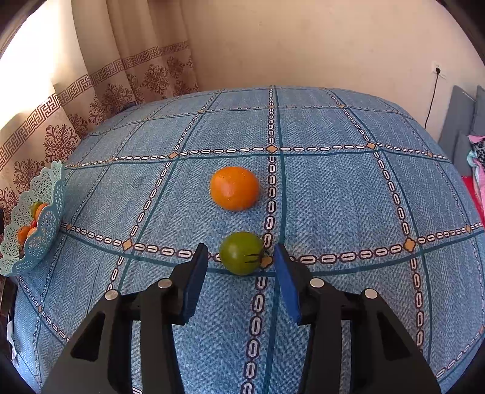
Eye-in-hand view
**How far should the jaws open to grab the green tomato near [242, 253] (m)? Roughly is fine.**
about 0.03 m

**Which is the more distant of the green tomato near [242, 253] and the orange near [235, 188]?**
the orange

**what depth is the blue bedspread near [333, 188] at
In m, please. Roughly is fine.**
about 0.16 m

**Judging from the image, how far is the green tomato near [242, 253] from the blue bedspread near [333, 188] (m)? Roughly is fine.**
about 0.11 m

